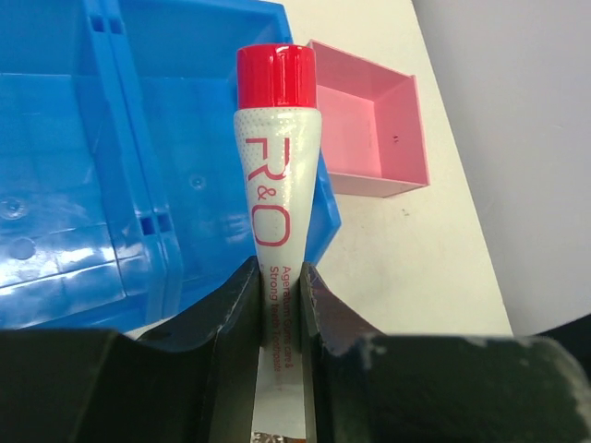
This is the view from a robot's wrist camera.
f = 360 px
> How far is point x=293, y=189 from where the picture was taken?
0.117 m.
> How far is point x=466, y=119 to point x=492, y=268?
0.266 m.
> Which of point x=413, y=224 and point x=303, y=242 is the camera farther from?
Point x=413, y=224.
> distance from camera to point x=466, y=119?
0.639 m.
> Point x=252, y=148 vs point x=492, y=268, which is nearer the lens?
Point x=252, y=148.
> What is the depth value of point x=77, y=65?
0.301 m.
